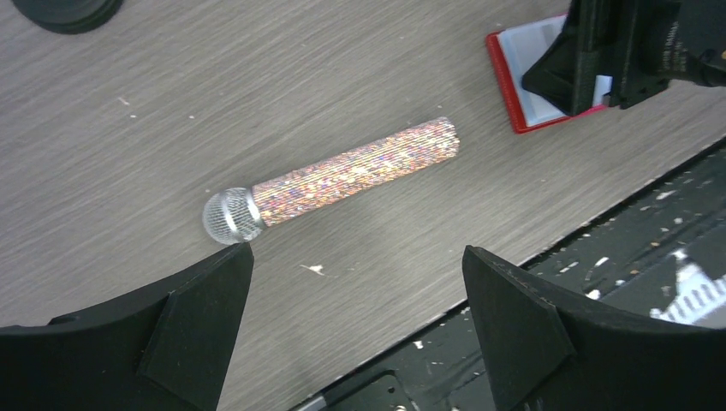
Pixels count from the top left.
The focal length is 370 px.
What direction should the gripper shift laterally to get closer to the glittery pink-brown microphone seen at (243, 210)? Left
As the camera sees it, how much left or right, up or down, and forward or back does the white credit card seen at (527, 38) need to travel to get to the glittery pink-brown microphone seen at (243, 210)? Left: 261 millimetres, down: 168 millimetres and back: 55 millimetres
